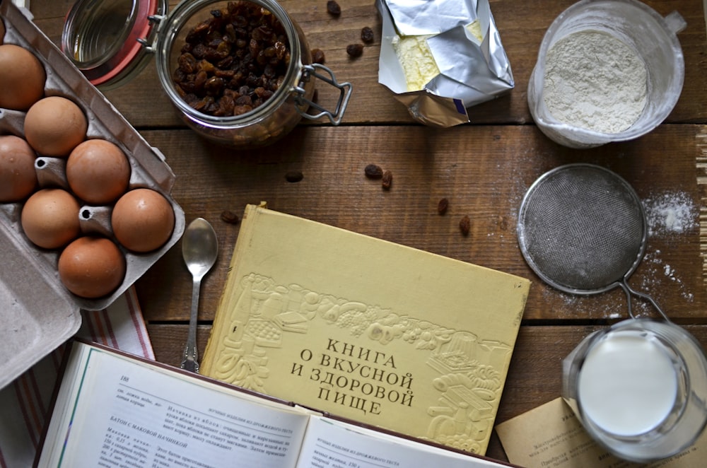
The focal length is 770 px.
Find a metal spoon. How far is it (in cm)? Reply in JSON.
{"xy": [199, 267], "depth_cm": 54.0}
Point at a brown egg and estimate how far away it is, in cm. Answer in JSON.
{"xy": [92, 266], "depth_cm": 49.4}
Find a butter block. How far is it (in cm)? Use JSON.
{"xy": [416, 60], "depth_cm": 52.9}
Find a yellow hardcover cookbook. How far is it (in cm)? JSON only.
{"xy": [365, 329], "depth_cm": 53.1}
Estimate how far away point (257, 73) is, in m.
0.52
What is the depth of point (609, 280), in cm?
53.3
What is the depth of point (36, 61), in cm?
51.4
